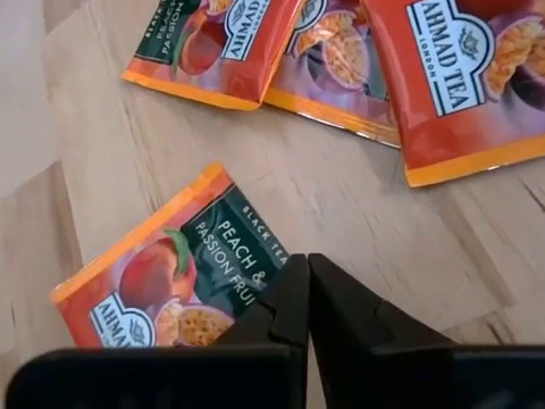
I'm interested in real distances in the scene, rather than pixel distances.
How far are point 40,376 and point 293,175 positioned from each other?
0.082 metres

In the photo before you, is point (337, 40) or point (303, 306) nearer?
point (303, 306)

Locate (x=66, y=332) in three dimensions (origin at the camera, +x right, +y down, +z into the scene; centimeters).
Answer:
(-7.1, 4.4, 12.7)

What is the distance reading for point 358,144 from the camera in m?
0.102

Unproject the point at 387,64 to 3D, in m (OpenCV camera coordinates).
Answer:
(0.031, -0.038, 0.099)

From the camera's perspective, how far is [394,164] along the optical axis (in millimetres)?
98

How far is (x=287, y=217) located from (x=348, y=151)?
2.5 centimetres

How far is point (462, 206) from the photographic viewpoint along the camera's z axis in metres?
0.095

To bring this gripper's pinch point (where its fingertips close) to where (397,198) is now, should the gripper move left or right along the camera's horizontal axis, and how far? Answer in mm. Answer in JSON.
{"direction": "right", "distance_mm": 20}

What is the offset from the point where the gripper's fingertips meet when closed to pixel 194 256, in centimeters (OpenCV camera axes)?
(-3.6, -0.3, 0.3)

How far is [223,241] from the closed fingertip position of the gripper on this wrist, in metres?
0.028

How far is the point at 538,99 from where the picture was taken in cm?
8.7

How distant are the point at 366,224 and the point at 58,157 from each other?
122mm

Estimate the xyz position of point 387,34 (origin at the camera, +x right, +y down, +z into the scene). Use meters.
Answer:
(0.032, -0.047, 0.100)

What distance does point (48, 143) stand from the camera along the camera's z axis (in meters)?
0.149

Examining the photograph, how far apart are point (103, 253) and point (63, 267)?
20 millimetres

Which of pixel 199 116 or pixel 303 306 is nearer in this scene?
pixel 303 306

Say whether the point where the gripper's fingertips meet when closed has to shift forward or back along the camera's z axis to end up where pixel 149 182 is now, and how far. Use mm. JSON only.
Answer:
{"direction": "forward", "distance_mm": 19}

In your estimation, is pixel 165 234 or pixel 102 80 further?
pixel 102 80

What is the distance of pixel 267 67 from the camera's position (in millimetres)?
108

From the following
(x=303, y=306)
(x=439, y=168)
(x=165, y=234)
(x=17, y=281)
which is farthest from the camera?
(x=17, y=281)

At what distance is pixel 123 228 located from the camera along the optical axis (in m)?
0.127

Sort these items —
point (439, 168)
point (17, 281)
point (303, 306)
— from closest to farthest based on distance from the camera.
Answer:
1. point (303, 306)
2. point (439, 168)
3. point (17, 281)

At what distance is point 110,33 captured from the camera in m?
0.149

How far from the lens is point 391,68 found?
0.321 feet

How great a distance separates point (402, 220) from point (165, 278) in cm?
7.2
